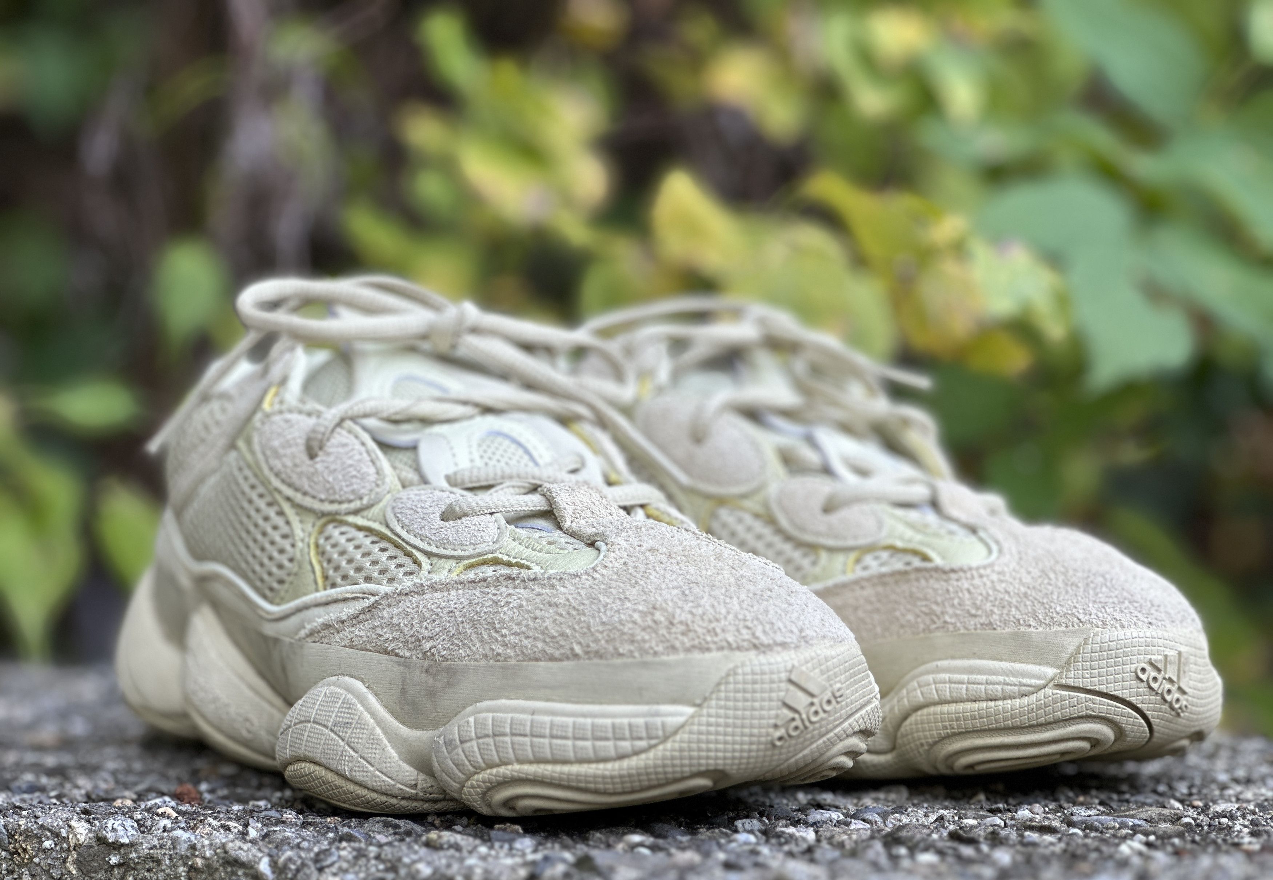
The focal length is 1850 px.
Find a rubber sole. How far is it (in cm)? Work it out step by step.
Pixel: (504, 736)
Endpoints: (127, 701), (866, 746)
Size in the image = √((866 - 127)² + (746 - 701)²) = 740 px
True size ≈ 19.1 cm
Distance = focal length · true size / size in the image = 1850 · 19.1 / 740 = 47.8 cm
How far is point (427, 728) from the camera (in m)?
0.496
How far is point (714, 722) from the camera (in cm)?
46.7
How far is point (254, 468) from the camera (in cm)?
56.0
